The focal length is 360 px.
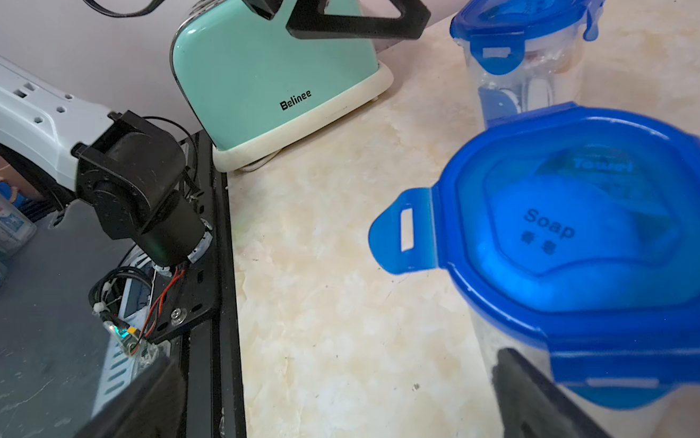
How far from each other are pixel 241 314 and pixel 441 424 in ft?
0.617

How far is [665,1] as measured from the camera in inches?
16.73

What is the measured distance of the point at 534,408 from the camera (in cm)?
8.6

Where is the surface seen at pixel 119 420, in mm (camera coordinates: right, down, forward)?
(-46, 37, 75)

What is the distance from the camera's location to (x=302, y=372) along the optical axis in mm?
280

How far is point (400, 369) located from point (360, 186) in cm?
19.0

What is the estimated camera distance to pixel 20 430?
1.074ft

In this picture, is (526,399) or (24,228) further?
(24,228)

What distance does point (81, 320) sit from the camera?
1.313 ft

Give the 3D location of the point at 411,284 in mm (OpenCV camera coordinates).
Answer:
(48, 47, 295)

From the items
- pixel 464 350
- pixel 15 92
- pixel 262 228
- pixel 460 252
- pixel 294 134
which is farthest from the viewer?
pixel 294 134

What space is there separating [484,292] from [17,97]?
1.234ft

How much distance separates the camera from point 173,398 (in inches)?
3.64

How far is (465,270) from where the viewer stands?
0.396 ft

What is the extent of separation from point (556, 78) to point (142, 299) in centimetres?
43.1

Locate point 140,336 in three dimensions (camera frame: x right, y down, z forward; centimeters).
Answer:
(-19.2, 9.8, 33.4)

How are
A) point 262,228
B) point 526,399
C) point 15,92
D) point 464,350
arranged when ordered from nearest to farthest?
point 526,399 → point 464,350 → point 15,92 → point 262,228

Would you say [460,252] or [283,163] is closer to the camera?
[460,252]

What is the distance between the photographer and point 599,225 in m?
0.107

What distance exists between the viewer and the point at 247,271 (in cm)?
36.8

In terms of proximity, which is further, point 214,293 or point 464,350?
point 214,293

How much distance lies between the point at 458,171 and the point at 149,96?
0.626 meters

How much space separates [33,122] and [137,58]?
33.8 centimetres
